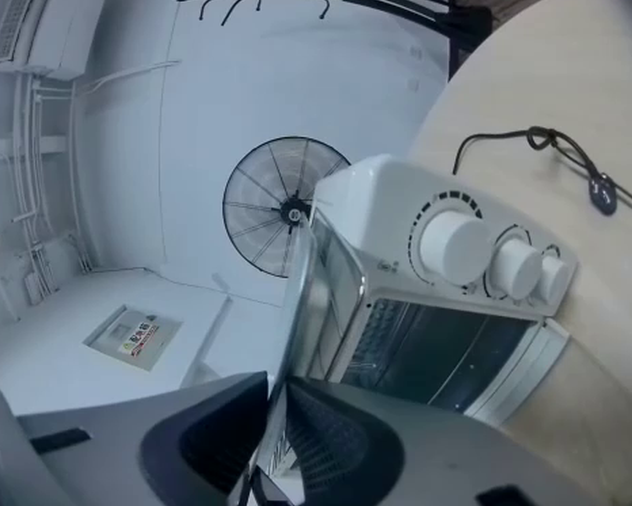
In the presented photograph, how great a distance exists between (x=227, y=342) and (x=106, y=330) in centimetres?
92.1

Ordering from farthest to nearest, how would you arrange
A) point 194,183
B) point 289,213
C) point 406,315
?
point 194,183, point 289,213, point 406,315

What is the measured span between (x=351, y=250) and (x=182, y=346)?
134.1 cm

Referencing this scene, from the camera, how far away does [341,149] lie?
4.412 ft

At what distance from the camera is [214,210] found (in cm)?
142.3

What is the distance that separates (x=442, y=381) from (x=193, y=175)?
1.72 m

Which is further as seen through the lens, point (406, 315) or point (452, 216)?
point (406, 315)

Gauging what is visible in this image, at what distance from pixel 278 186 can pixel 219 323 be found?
42.02 inches

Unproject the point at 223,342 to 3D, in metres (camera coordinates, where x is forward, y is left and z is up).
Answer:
(1.201, 0.615, -0.609)

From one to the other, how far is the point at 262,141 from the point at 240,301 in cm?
128.0

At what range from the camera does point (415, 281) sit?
12.1cm

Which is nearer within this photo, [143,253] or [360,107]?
[360,107]

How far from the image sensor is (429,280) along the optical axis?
0.12 meters

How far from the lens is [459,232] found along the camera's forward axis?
0.315 ft

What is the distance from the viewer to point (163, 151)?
47.82 inches

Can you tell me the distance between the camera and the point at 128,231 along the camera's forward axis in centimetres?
139.0

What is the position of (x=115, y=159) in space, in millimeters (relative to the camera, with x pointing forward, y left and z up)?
(1147, 1624, 856)

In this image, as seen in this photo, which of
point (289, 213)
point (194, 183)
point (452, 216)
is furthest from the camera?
point (194, 183)

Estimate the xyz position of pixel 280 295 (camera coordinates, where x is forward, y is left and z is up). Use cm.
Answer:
(165.7, 29.5, -35.1)

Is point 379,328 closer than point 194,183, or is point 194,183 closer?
point 379,328

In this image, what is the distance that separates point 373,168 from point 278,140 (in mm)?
990

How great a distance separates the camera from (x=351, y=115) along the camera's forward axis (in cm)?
126.7

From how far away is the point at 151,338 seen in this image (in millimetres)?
1005
